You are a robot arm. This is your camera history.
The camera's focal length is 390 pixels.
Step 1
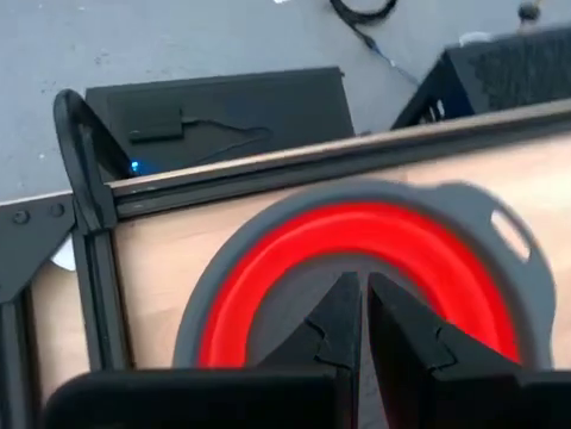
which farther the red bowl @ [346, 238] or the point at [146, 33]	the point at [146, 33]
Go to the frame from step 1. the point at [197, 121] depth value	28.3 inches
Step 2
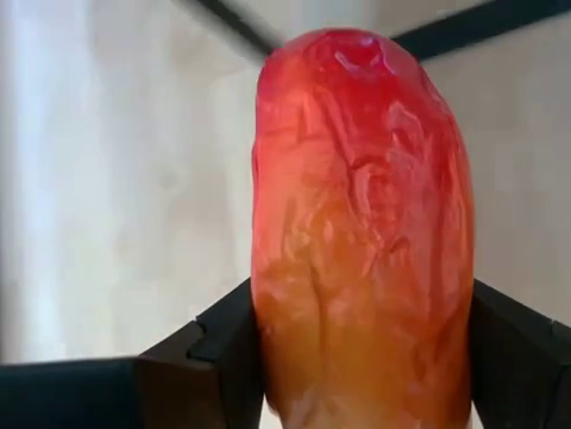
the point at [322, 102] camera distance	3.1 inches
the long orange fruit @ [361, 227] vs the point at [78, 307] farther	the point at [78, 307]
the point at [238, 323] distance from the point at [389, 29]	6.4 inches
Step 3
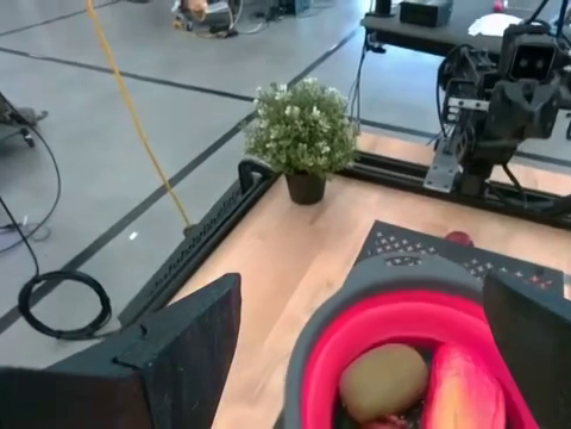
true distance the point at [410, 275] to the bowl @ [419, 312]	1.3 inches
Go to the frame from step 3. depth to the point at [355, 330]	12.2 inches
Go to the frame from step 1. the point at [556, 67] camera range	27.2 inches
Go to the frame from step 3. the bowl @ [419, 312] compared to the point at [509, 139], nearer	the bowl @ [419, 312]
